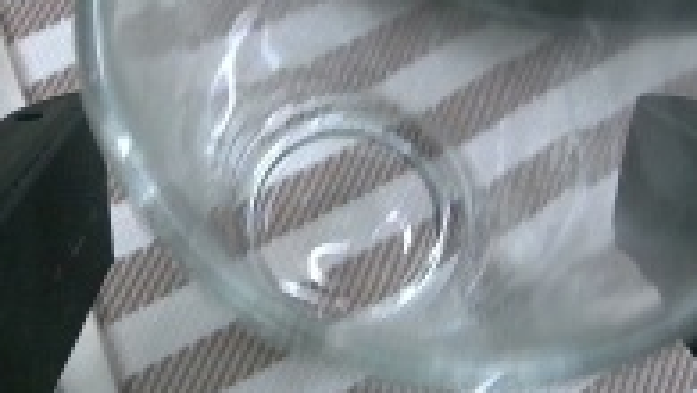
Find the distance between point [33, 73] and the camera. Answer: 17.0 centimetres
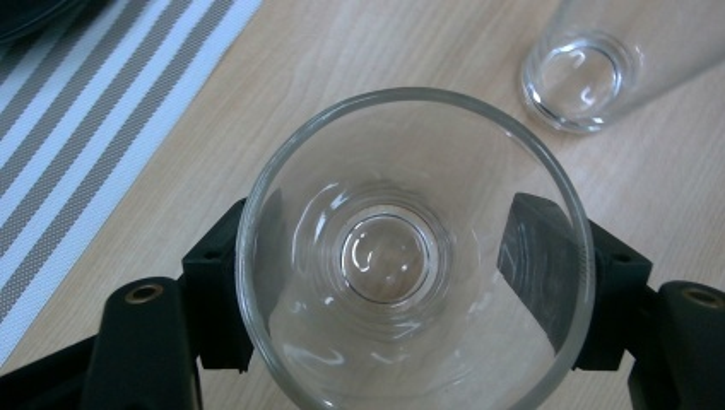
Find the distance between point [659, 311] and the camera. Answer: 6.5 centimetres
